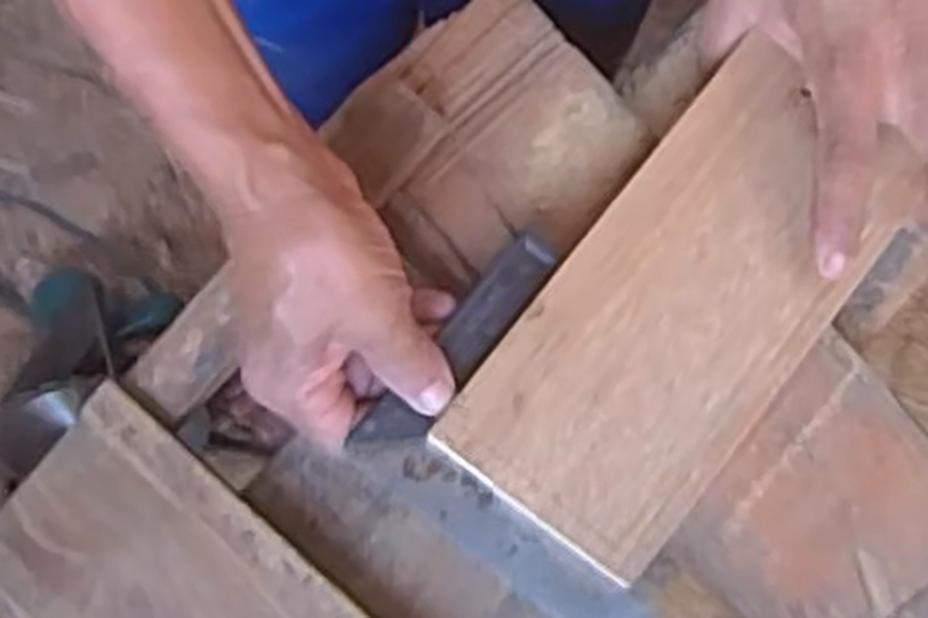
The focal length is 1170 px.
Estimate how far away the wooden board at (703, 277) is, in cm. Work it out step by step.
Edges: (894, 134), (570, 551)
Physical size ≈ 22.6 cm
Apparent size = sqrt((894 - 570)^2 + (551 - 134)^2) = 528 px
Depth = focal length * physical size / apparent size = 1170 * 22.6 / 528 = 50.1 cm
